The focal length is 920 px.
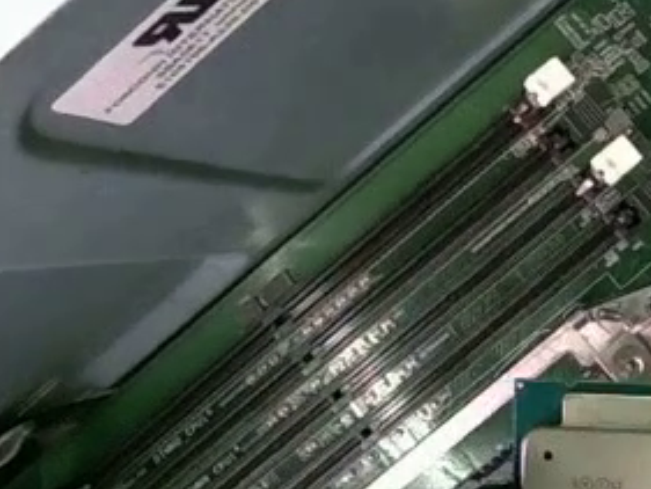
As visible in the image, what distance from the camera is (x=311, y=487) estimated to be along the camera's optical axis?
8.19 inches

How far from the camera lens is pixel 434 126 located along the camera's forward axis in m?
0.198

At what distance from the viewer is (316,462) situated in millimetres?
207

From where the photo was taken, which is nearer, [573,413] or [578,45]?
[573,413]

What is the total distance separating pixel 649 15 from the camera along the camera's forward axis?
0.185m

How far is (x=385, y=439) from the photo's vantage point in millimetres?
203

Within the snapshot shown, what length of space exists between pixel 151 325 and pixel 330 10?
0.364 feet

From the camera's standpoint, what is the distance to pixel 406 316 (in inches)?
7.89

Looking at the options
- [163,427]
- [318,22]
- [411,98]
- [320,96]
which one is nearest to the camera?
[318,22]

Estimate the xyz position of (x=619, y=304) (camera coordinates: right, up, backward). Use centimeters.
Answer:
(6.1, -1.3, -18.8)

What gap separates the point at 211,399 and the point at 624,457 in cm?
9.8

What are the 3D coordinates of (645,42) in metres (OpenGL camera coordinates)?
(0.068, 0.043, -0.186)

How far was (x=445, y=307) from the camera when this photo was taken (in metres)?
0.197

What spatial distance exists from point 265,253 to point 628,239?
8.1 cm

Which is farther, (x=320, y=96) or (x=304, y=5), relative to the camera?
(x=320, y=96)

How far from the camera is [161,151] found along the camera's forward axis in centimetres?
12.1

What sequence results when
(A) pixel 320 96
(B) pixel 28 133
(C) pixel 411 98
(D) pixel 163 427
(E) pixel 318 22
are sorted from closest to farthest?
(B) pixel 28 133 → (E) pixel 318 22 → (A) pixel 320 96 → (C) pixel 411 98 → (D) pixel 163 427

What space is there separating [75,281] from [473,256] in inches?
3.34

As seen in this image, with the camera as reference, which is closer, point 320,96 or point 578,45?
point 320,96

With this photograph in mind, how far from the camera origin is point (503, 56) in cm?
19.3

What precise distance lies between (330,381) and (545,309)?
5.0 centimetres

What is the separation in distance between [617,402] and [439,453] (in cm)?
5.7

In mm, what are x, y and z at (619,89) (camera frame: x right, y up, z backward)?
(63, 33, -188)
